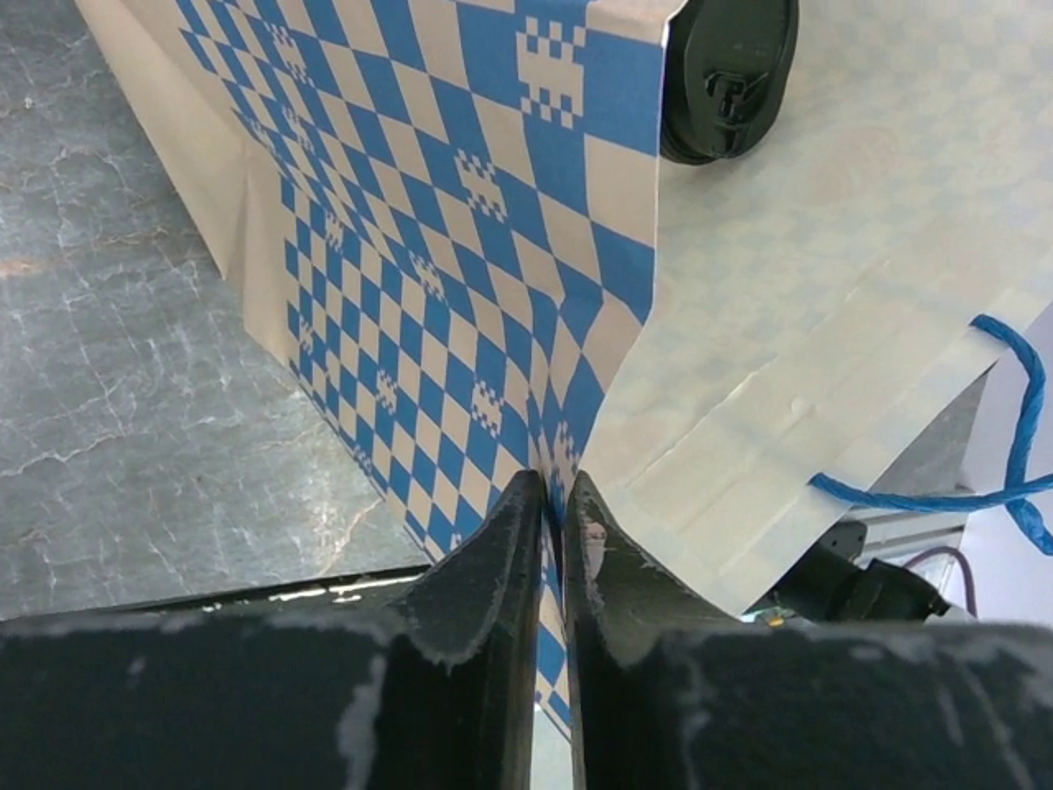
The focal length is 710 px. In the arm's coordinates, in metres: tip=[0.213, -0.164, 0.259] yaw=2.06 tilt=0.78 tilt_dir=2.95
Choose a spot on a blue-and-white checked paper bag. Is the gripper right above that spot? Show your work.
Blue-and-white checked paper bag: pixel (405, 140)
Where the gripper would land: (479, 438)
Offset right in the picture ≈ -0.017 m
Offset up in the picture ≈ 0.069 m
Picture right, in the arm's axes = (cos(yaw), sin(yaw)) = (cos(2.06), sin(2.06)) = (-0.470, 0.883)
Picture up, in the arm's axes = (-sin(yaw), cos(yaw)) = (-0.883, -0.470)
Move = offset right × picture right + offset up × picture up = -0.017 × (-0.470, 0.883) + 0.069 × (-0.883, -0.470) = (-0.053, -0.047) m
Goal = tip + move = (0.213, -0.164) + (-0.053, -0.047) = (0.160, -0.211) m
Distance to move = √((-0.053)² + (-0.047)²) = 0.071 m
Lined up (within 0.02 m)? 0.071 ≥ 0.02, so no
